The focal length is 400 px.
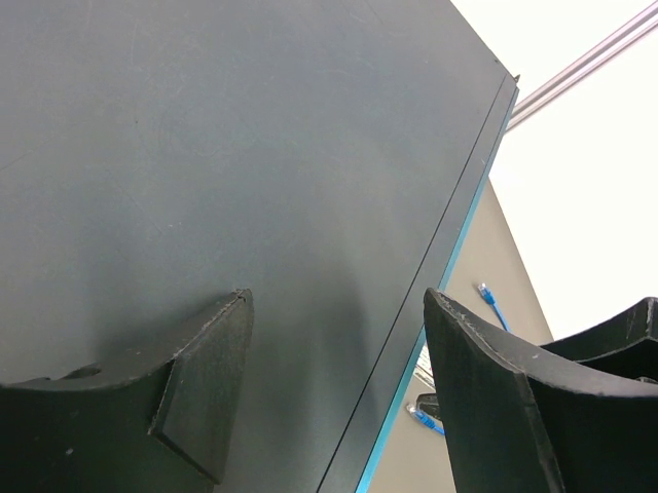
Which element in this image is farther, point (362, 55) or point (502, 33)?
point (502, 33)

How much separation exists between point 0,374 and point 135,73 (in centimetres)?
11.7

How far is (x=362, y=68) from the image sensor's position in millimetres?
242

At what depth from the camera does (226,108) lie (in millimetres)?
178

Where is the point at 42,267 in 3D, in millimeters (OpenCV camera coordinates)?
(-89, 6, 122)

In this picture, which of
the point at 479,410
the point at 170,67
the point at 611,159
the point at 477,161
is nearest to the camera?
the point at 479,410

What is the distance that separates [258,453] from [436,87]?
9.93 inches

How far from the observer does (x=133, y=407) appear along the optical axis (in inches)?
2.59

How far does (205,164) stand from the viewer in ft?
0.54

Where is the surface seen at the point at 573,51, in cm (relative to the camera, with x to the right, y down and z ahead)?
(44.6, -36.5, 74.1)

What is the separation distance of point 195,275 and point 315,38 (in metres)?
0.16

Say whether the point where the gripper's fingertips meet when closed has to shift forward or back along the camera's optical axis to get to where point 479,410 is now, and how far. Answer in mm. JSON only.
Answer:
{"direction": "back", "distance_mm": 58}

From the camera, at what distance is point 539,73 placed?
30.80 inches

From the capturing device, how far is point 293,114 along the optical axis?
200 millimetres

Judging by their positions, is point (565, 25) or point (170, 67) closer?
point (170, 67)

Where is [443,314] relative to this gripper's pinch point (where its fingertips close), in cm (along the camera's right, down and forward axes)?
(3.2, 0.1, -2.7)

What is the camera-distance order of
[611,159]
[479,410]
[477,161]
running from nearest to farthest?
[479,410] → [477,161] → [611,159]

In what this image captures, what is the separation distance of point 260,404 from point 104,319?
0.06 m

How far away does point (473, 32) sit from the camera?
341 millimetres

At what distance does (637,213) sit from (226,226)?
80.0cm

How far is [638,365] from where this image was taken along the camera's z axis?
154 millimetres

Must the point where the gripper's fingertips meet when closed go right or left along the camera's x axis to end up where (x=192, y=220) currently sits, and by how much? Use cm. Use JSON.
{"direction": "left", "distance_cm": 5.5}

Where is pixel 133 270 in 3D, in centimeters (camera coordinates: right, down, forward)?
(-6.8, 0.8, 13.6)

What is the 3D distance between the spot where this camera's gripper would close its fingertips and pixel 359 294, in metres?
0.04

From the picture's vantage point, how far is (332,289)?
179mm

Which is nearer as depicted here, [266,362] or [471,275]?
[266,362]
